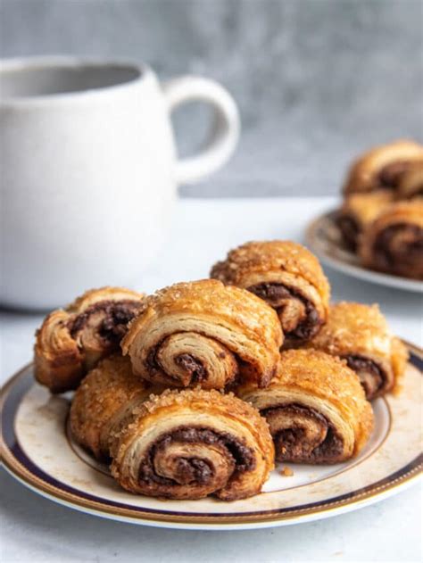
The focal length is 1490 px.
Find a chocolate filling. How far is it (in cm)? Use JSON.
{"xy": [194, 463], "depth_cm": 48.2}
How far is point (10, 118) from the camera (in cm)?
63.9
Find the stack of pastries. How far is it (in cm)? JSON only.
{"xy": [219, 375], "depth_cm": 49.8}
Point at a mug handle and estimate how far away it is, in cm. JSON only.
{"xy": [218, 128], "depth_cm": 75.8}
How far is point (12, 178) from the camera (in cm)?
64.4
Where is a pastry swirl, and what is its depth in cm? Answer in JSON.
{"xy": [194, 447], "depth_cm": 48.2}
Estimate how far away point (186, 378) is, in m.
0.498
